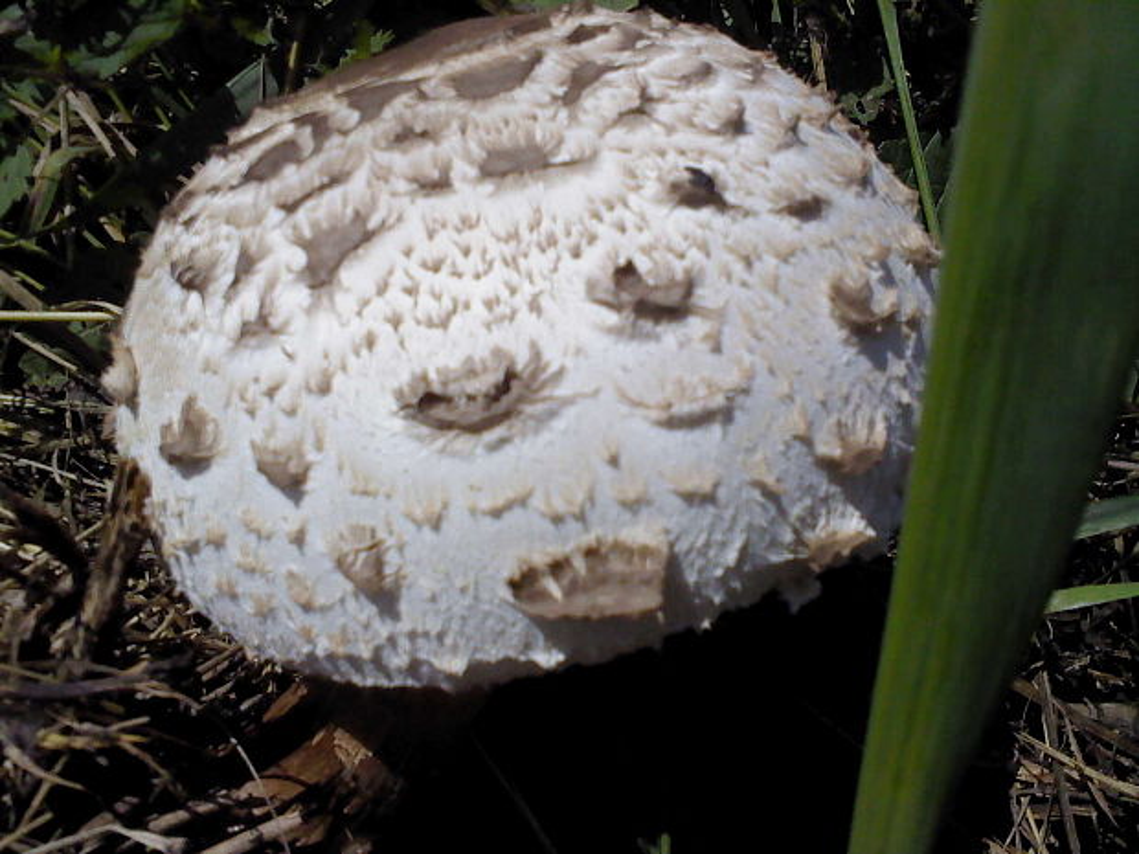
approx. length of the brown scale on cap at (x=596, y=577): 1.9 centimeters
